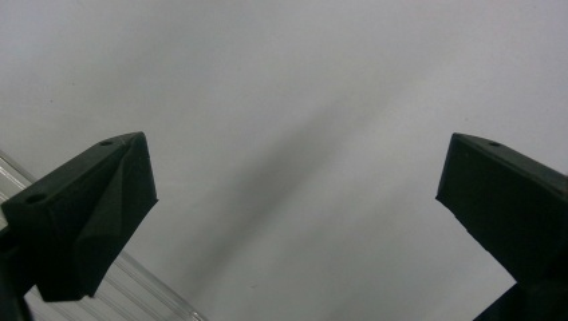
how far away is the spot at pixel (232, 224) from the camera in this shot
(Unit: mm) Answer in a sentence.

The spot at pixel (232, 224) has a depth from the camera of 158 mm.

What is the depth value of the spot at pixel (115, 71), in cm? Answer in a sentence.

From the lens, the spot at pixel (115, 71) is about 14.2 cm away.

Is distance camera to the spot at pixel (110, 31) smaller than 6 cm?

No.

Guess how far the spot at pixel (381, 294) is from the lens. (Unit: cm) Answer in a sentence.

Along the camera's viewing axis, the spot at pixel (381, 294) is 17.1 cm out.

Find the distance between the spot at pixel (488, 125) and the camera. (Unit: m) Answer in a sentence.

The spot at pixel (488, 125) sits 0.161 m from the camera.

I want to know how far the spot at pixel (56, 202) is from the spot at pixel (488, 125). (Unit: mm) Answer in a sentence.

Measured point to point, the spot at pixel (56, 202) and the spot at pixel (488, 125) are 191 mm apart.

